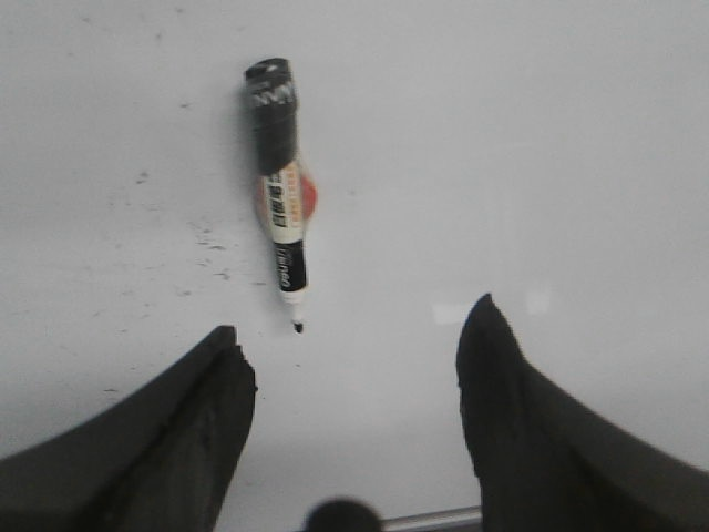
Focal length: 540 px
I wonder if point (460,441) is further away from the camera than point (480,370).
(a) No
(b) Yes
b
Say how far point (348,229) is from point (460,441).
(a) 18.1 cm
(b) 26.4 cm
a
Tell me how far into the scene point (348,229) sits, measured from the camera.
(a) 28.5 cm
(b) 55.4 cm
(c) 14.7 cm
a
ok so point (494,420) and point (261,228), which one is further away from the camera in this shot
(a) point (261,228)
(b) point (494,420)
a
So how far away from us is point (629,384) in this picture?
(a) 52.8 cm
(b) 77.6 cm
(c) 35.9 cm
c
Please report the distance between the lens and point (131,411).
(a) 32.5 cm
(b) 16.3 cm
(c) 8.2 cm
c
Estimate the distance that separates point (629,384) and point (131,411).
(a) 63.8 cm
(b) 35.6 cm
(c) 205.0 cm
(d) 114.4 cm
b
